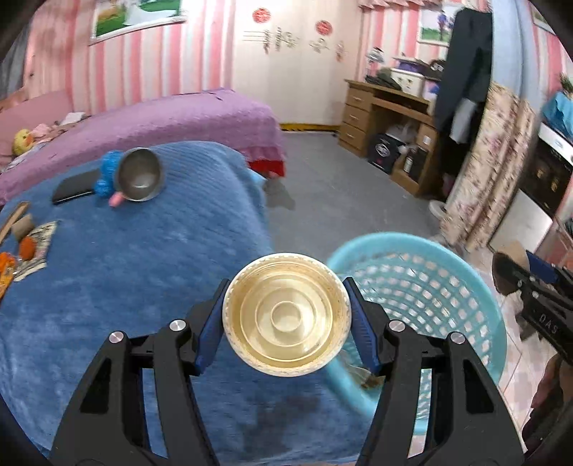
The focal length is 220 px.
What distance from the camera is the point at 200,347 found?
65 mm

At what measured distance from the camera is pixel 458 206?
0.89 m

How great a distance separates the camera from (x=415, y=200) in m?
1.44

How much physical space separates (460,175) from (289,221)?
1.19 meters

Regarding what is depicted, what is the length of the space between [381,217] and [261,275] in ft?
4.10

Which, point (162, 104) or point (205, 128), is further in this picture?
point (162, 104)

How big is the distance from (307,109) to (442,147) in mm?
1674

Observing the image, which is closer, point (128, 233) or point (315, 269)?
point (315, 269)

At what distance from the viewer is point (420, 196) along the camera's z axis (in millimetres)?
1486

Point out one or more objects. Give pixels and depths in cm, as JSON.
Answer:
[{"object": "paper bowl", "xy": [287, 314], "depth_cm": 10.2}, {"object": "blue-covered worktop", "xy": [125, 269], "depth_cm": 18.5}, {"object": "metal-lined pink mug", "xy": [140, 179], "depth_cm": 30.0}]

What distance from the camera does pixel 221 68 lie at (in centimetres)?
218.1

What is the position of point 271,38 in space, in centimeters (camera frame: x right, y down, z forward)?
(-14.9, -199.6, 168.6)

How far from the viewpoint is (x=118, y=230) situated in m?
0.23

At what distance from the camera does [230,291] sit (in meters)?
0.10

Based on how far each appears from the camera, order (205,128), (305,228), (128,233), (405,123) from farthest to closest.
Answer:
(405,123), (305,228), (205,128), (128,233)

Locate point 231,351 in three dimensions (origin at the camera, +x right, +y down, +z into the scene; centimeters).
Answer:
(-4.1, 9.3, 14.6)

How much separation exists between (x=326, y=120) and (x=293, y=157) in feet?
3.85

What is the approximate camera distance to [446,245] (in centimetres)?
106.0
